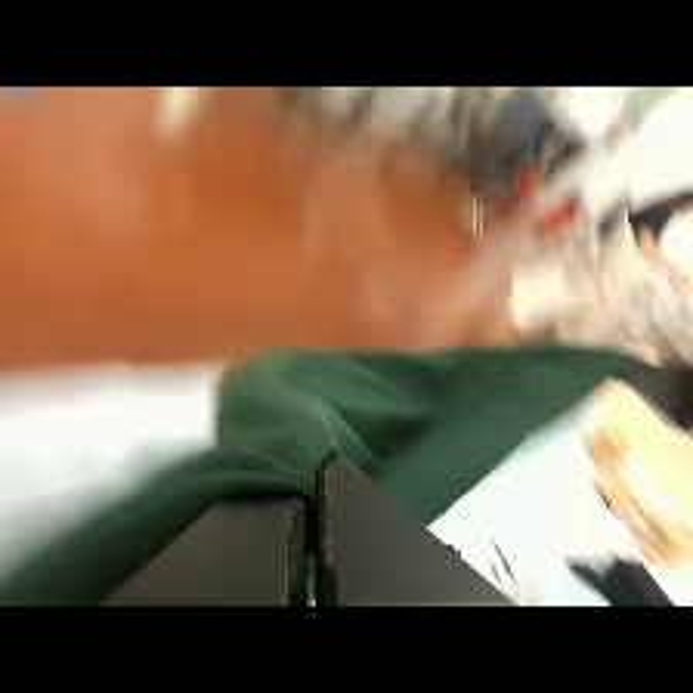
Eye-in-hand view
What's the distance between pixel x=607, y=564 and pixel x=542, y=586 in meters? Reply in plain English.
0.2 meters or so.
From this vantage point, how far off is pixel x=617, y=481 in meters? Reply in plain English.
About 1.5 meters from the camera.
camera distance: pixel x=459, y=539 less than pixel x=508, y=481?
yes
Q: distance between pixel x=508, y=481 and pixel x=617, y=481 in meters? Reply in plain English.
Best guess: 0.3 meters.
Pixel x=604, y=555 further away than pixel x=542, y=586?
yes
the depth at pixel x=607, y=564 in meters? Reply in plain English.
Pixel x=607, y=564 sits about 1.3 meters away.
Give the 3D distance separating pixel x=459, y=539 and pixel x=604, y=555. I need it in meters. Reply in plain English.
Around 0.4 meters, point to point.
